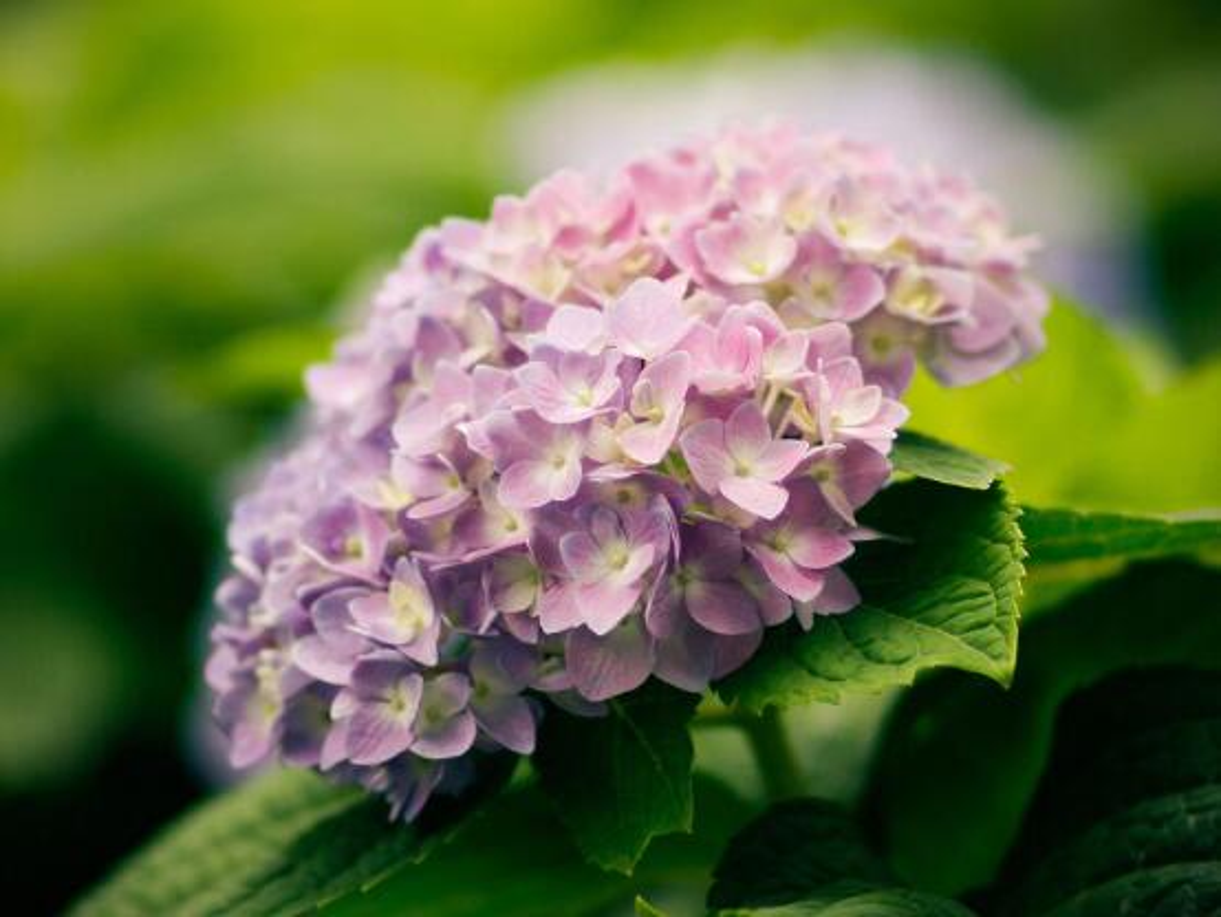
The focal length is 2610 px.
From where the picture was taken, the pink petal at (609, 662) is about 52.2 centimetres away.
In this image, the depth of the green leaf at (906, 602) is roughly 53.2 centimetres.
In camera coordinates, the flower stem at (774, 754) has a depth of 60.8 centimetres.
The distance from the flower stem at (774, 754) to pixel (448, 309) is 13.1 centimetres.
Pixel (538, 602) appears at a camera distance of 52.2 centimetres.
